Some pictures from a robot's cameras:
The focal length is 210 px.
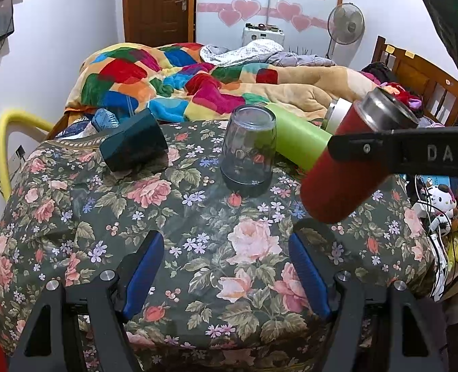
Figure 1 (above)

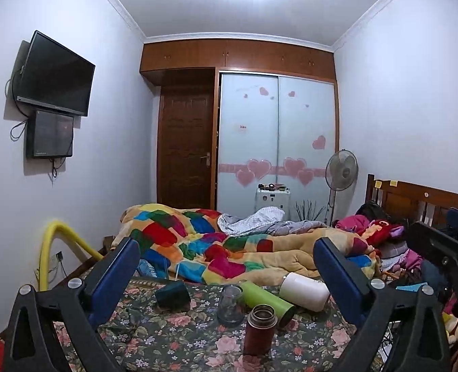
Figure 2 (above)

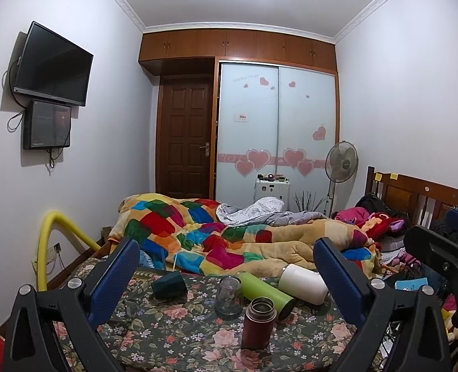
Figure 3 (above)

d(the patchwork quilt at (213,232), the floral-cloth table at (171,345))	73.1 cm
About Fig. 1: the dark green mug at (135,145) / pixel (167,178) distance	6.4 cm
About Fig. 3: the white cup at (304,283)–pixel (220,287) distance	21.5 cm
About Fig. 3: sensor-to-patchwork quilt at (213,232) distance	106.1 cm
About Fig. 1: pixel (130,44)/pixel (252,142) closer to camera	Pixel (252,142)
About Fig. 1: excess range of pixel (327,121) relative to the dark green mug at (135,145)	4.5 cm
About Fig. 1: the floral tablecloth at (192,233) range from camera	22.5 cm
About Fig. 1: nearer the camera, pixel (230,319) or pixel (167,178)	Pixel (230,319)
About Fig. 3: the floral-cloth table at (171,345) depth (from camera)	33.8 cm
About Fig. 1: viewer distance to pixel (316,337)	24.7 cm
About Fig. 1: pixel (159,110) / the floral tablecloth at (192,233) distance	43.7 cm
